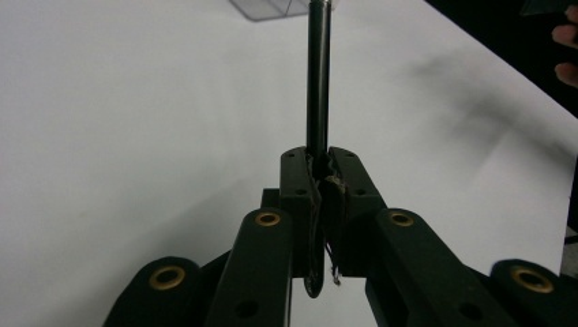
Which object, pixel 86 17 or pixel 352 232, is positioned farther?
pixel 86 17

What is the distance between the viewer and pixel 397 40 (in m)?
0.35

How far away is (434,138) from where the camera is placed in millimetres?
258

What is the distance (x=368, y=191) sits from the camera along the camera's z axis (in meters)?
0.08

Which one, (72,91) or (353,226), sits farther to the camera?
(72,91)

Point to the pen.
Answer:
[316, 82]

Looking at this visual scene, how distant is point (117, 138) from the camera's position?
0.507 ft

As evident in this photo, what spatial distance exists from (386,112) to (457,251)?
122mm

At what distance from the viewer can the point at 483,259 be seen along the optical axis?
0.645 ft

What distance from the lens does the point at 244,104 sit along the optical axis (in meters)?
0.20

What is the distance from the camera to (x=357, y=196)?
0.08 metres

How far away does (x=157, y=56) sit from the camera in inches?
7.83

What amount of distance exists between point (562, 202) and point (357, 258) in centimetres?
30.3

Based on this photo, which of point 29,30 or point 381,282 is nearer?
point 381,282

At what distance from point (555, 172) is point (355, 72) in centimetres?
23.2

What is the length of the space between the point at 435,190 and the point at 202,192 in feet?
0.55

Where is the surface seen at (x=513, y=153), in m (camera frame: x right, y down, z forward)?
(0.223, -0.010, 0.292)

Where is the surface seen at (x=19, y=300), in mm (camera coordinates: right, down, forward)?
(-97, 49, 106)
